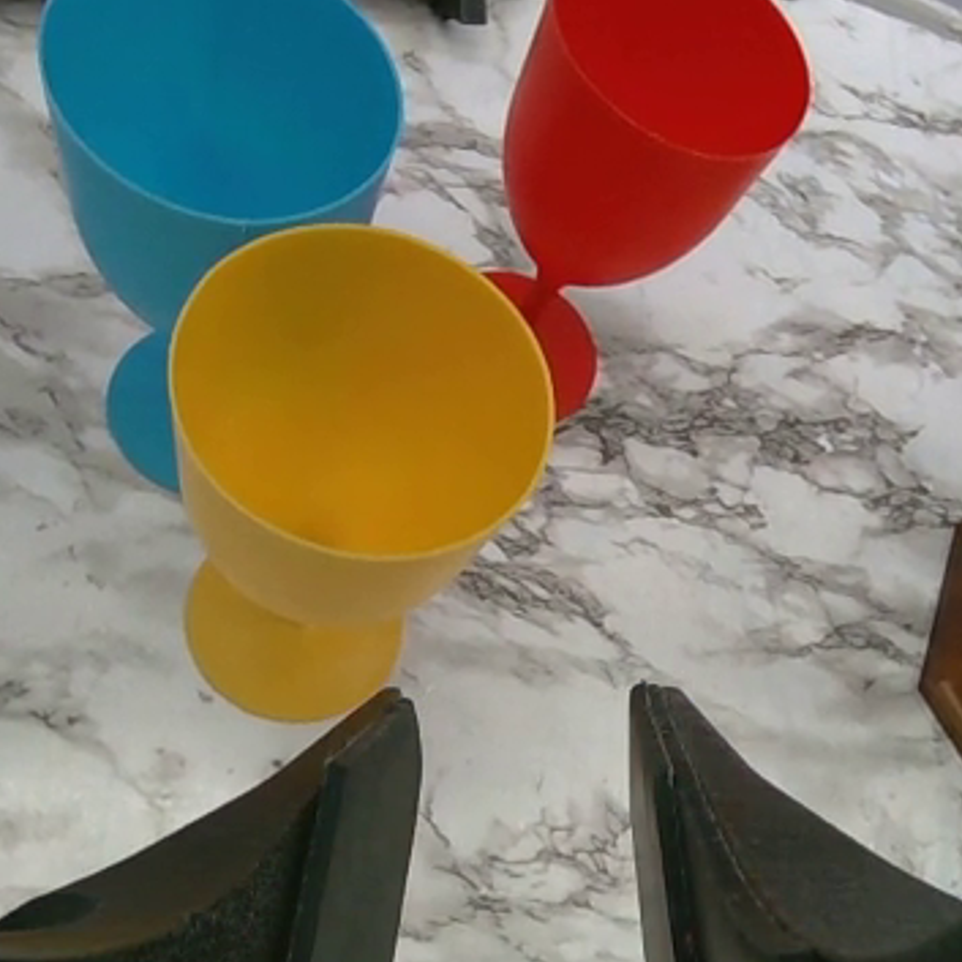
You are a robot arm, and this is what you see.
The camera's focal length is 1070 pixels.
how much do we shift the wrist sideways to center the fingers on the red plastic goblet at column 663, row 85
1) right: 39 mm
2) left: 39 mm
1) right: 39 mm

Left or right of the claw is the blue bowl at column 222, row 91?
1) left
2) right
1) left

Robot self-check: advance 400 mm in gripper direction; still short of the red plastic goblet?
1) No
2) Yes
1) No

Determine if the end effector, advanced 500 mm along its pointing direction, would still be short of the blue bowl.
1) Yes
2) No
2) No

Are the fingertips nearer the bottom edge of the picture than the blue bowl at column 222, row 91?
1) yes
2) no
1) yes

